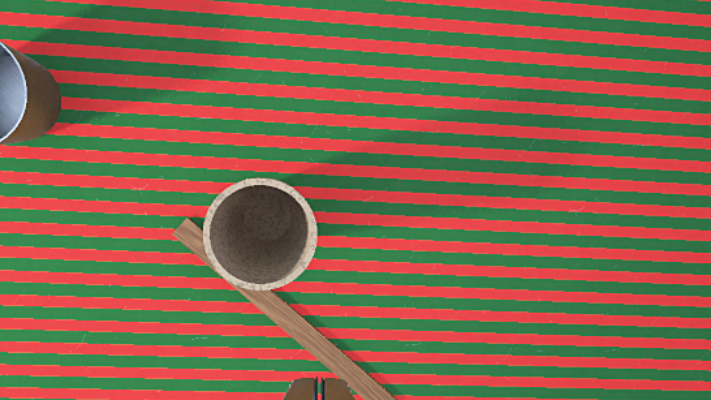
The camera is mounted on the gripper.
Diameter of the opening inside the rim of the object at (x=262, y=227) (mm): 59
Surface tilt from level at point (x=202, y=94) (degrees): 0
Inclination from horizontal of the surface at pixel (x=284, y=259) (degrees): 82
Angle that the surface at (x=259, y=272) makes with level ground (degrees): 85
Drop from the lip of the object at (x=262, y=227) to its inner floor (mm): 81
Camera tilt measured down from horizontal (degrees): 81
